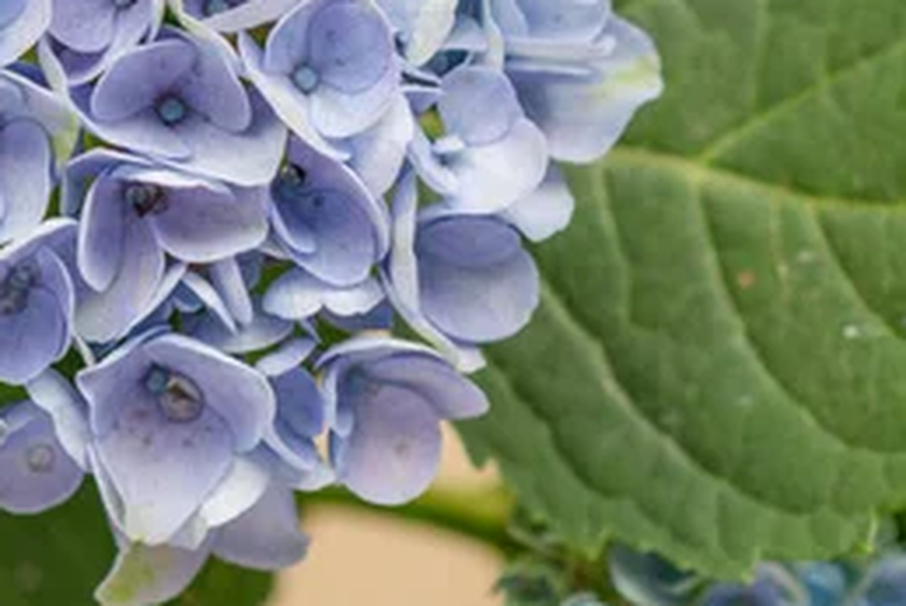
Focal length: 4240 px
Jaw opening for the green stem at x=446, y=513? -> 7 millimetres
